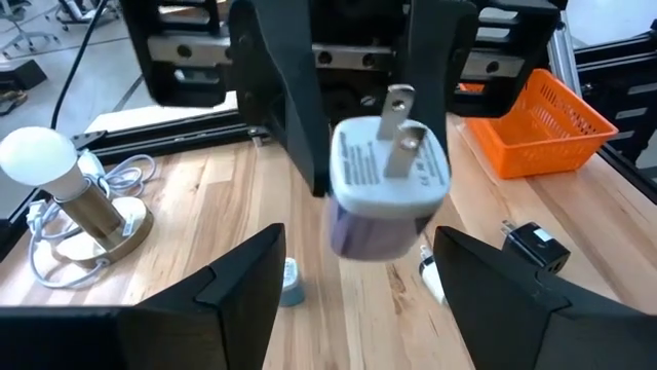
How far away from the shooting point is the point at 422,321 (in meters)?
0.276

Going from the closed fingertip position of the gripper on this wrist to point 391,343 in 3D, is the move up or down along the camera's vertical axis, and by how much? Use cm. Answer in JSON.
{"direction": "down", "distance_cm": 10.6}

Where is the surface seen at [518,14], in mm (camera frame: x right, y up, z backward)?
(91, 83, -159)

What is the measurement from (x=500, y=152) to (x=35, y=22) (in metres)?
4.964

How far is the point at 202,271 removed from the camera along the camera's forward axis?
2.82 inches

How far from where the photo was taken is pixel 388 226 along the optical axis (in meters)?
0.087

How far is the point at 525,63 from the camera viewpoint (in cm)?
16.8

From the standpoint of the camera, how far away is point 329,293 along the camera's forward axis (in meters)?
0.308

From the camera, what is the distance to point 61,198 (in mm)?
344

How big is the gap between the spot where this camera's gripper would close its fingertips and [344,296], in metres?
0.210

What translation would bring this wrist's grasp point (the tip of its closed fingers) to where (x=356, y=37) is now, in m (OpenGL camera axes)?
(0.002, 0.089, -0.044)

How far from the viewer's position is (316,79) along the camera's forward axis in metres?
0.107

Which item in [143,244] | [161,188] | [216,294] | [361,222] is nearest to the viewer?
[216,294]

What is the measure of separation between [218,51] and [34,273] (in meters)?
0.401

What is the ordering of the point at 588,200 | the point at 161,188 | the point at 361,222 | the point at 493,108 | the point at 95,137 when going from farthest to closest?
the point at 95,137, the point at 161,188, the point at 588,200, the point at 493,108, the point at 361,222

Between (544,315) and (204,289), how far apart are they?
6.4 centimetres

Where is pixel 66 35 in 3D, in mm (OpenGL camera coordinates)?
(-2859, 1646, -3549)

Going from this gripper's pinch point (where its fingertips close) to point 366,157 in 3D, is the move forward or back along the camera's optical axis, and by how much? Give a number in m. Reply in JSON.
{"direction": "back", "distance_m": 0.025}

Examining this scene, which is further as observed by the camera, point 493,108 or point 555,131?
point 555,131

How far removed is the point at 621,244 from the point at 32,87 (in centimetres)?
445.2

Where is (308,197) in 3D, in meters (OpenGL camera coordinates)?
(-0.028, -0.012, -0.408)

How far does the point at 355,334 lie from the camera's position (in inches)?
10.89

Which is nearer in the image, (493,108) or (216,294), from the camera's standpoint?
(216,294)

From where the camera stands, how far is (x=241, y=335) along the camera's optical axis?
0.221ft

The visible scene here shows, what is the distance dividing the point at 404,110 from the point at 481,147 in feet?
1.229

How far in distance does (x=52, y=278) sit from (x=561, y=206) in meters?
0.560

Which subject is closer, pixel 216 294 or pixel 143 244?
pixel 216 294
